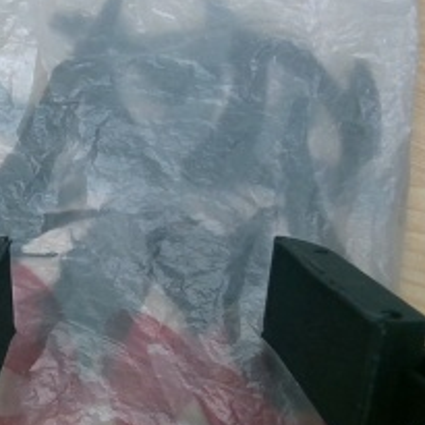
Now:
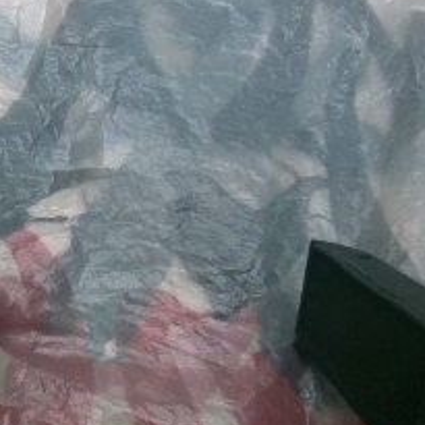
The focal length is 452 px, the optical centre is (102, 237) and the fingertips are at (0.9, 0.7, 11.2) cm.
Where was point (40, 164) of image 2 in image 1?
[32, 208]
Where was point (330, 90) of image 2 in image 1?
[286, 128]
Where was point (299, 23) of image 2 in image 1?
[256, 74]
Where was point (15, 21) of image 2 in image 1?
[8, 86]
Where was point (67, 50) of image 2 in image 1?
[53, 108]
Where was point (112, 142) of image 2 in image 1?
[94, 184]
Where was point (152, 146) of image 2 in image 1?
[129, 186]
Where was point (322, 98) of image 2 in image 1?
[280, 135]
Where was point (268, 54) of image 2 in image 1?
[230, 102]
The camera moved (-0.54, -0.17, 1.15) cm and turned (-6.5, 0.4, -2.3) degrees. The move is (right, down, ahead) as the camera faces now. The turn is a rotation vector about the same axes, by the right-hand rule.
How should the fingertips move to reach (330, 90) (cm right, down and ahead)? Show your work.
Same point in image 1: (286, 128)
Lens distortion: small
Corrected for the turn = (286, 128) rotated by (6.5, -0.4, 2.3) degrees = (294, 80)
Parallax in x = 294 - 330 = -36 px
Pixels from centre = 294 - 102 = 192 px
Depth = (focal length × move right - pixels from centre × move ahead) / parallax = (452 × (-0.54) - 192 × 1.15) / (-36) = (-244.08 - 220.8) / (-36) = -464.88 / (-36) = 12.9 cm
Right of the camera = (x - centre x) × depth / focal length = (330 - 102) × 12.9 / 452 = 6.5 cm
Down from the camera = (y - centre y) × depth / focal length = (90 - 237) × 12.9 / 452 = -4.2 cm
Offset = (right, down, depth) - fingertips = (6.5, -4.2, 12.9) - (0.9, 0.7, 11.2) = (5.6, -4.9, 1.7) cm
Between the fingers? no
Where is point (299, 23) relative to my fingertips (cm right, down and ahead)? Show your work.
Same point in image 1: (256, 74)
Lens distortion: small
Corrected for the turn = (256, 74) rotated by (6.5, -0.4, 2.3) degrees = (268, 21)
Parallax in x = 268 - 299 = -31 px
Pixels from centre = 268 - 102 = 166 px
Depth = (focal length × move right - pixels from centre × move ahead) / parallax = (452 × (-0.54) - 166 × 1.15) / (-31) = (-244.08 - 190.9) / (-31) = -434.98 / (-31) = 14.0 cm
Right of the camera = (x - centre x) × depth / focal length = (299 - 102) × 14.0 / 452 = 6.1 cm
Down from the camera = (y - centre y) × depth / focal length = (23 - 237) × 14.0 / 452 = -6.6 cm
Offset = (right, down, depth) - fingertips = (6.1, -6.6, 14.0) - (0.9, 0.7, 11.2) = (5.2, -7.3, 2.8) cm
Between the fingers? no
